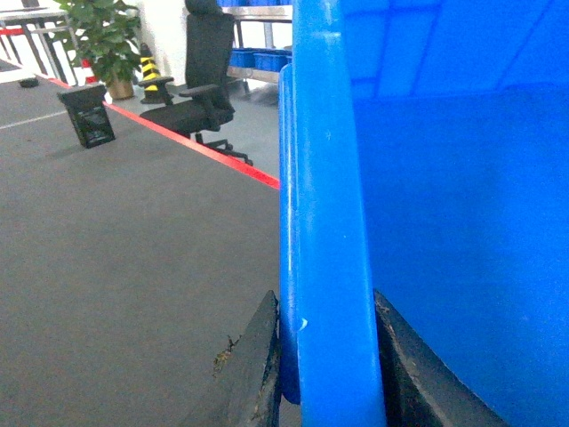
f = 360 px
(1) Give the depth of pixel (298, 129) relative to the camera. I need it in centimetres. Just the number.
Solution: 9.1
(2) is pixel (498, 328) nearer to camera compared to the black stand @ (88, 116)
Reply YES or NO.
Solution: YES
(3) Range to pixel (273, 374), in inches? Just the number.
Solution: 3.0
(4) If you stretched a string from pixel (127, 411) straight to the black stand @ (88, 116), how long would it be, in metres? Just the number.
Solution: 0.806
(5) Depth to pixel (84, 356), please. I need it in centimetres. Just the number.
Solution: 39.8
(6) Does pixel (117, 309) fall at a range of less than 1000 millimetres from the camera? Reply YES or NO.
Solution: YES
